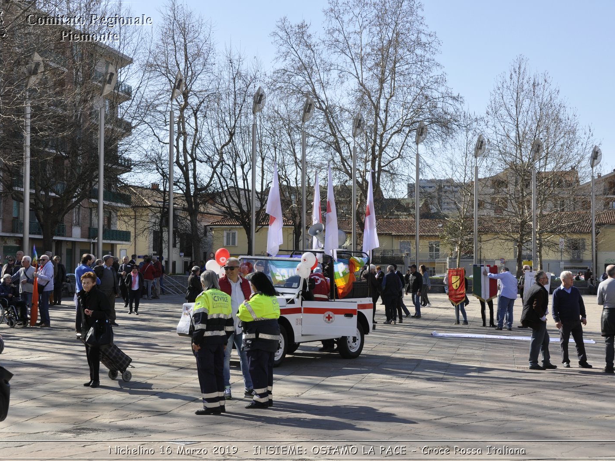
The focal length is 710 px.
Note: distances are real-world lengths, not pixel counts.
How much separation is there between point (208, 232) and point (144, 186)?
30144 mm

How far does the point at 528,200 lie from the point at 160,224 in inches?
1060

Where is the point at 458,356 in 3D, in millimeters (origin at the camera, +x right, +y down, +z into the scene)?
(3077, 2565, 14340)

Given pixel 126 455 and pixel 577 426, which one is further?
pixel 577 426

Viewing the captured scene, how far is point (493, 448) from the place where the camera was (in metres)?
6.57

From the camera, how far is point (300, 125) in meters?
43.4

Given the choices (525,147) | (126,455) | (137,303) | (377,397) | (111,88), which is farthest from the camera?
(525,147)

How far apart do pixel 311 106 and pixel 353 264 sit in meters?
22.0

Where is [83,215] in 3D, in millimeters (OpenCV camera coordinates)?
(-19325, -1276, 61536)

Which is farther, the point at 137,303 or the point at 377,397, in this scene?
the point at 137,303

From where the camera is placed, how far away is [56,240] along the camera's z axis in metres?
56.8

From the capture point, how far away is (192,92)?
45.3 metres

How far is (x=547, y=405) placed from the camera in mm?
8972

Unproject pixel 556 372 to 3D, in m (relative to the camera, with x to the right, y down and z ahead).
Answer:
(4.31, 2.46, 12.18)

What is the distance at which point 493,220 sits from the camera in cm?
5464

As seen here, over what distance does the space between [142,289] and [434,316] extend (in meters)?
10.6

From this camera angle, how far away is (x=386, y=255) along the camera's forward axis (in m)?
78.0

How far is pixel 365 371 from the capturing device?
11948 millimetres

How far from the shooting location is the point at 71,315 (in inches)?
872

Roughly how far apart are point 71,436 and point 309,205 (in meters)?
43.3

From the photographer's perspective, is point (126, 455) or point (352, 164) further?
point (352, 164)

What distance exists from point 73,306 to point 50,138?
283 inches

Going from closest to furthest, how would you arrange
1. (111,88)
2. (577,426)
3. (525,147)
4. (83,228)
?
(577,426) < (111,88) < (525,147) < (83,228)
